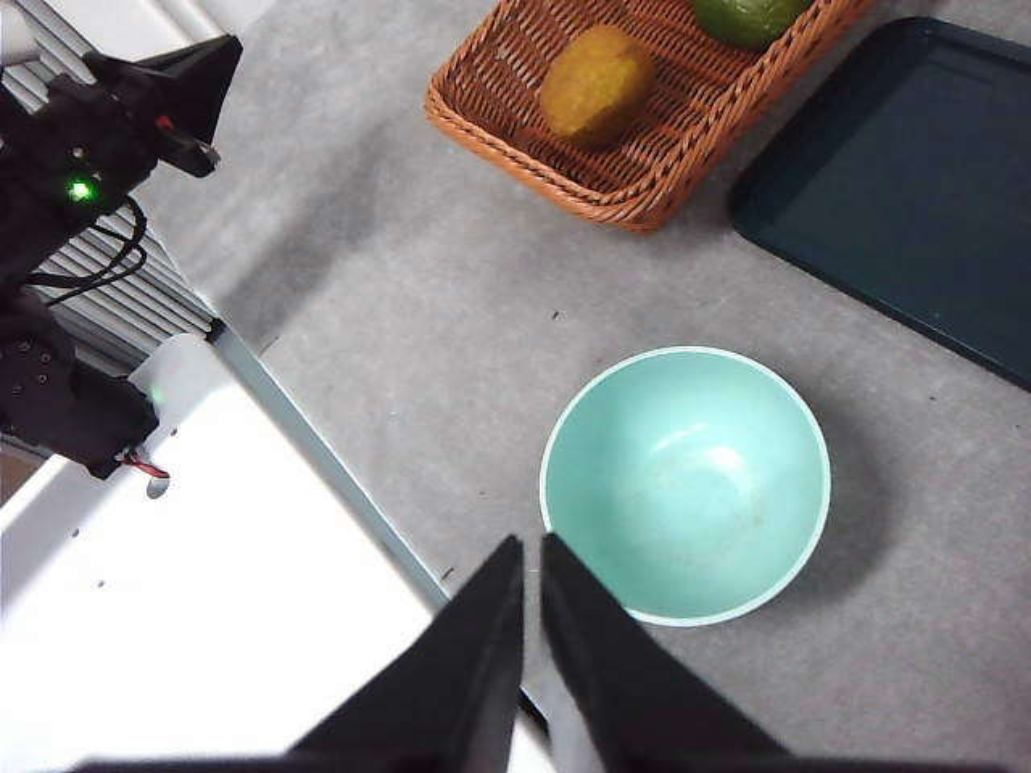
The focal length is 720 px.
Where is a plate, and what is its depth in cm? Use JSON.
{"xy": [902, 179], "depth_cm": 37.8}
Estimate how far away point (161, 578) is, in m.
0.452
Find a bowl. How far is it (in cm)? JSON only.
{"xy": [687, 483], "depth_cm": 35.8}
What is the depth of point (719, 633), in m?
0.326
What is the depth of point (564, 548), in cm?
11.4
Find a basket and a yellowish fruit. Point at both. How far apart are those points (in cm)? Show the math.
Basket: pixel (645, 115), depth: about 45.4 cm
Yellowish fruit: pixel (598, 84), depth: about 41.7 cm
Gap across the image: about 3.3 cm
Depth gap = 45.4 - 41.7 = 3.7 cm
Total distance = sqrt(gap across the image^2 + depth gap^2) = sqrt(3.3^2 + 3.7^2) = 5.0 cm
